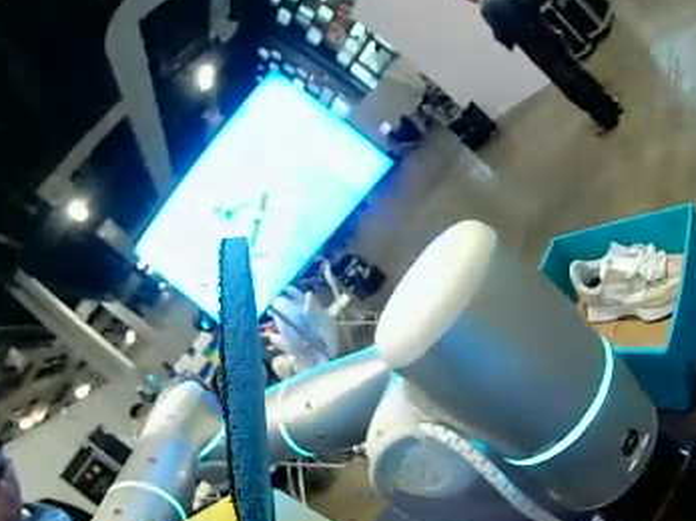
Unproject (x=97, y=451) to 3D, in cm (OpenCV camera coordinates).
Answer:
(-299.4, 226.6, 405.8)

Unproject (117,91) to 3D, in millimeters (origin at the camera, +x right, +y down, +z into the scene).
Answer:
(-2982, -2500, 4892)

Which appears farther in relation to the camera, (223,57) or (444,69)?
(223,57)

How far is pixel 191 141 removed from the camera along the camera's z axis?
6.783 m

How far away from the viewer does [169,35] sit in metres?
5.017

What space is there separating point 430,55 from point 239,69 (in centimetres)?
312.8

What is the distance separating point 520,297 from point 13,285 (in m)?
6.804

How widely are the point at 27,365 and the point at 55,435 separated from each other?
5.761ft

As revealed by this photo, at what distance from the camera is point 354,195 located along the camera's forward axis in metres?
1.760

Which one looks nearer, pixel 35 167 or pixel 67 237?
pixel 35 167

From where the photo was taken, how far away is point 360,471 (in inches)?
98.97

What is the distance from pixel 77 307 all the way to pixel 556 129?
22.910ft

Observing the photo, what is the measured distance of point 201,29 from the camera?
5492mm

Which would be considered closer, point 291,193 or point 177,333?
point 291,193

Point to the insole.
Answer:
[241, 389]

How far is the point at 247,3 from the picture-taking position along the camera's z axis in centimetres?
597.8

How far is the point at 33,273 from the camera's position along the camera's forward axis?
5.133m

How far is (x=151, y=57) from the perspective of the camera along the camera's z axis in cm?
498.8
